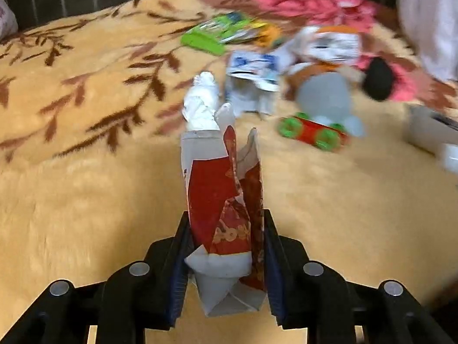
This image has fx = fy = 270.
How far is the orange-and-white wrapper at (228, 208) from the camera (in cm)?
9.1
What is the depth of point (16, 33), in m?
0.444
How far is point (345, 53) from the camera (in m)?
0.350
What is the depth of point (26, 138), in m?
0.235
